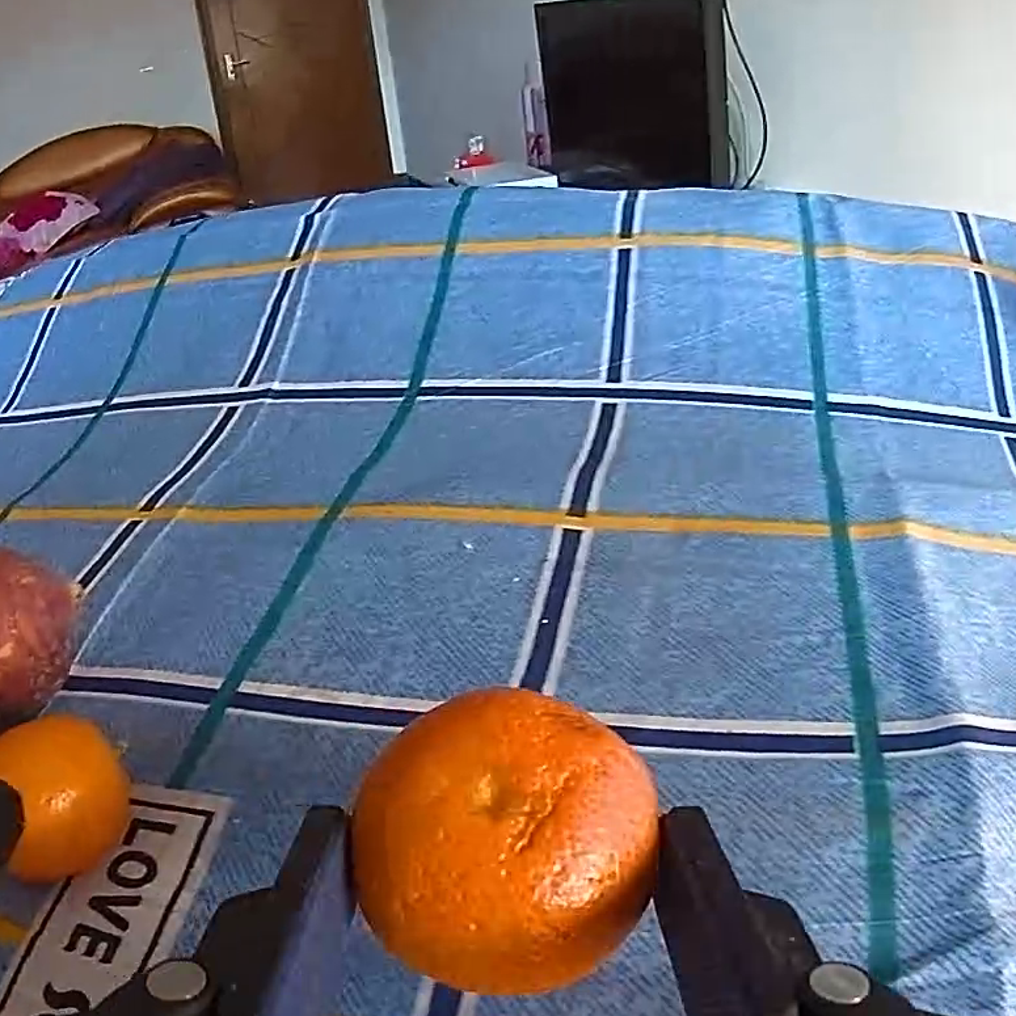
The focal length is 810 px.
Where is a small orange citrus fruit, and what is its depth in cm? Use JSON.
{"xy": [508, 813], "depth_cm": 10.3}
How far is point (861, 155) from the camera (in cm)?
114.7
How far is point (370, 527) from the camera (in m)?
0.24
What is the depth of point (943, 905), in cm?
13.0
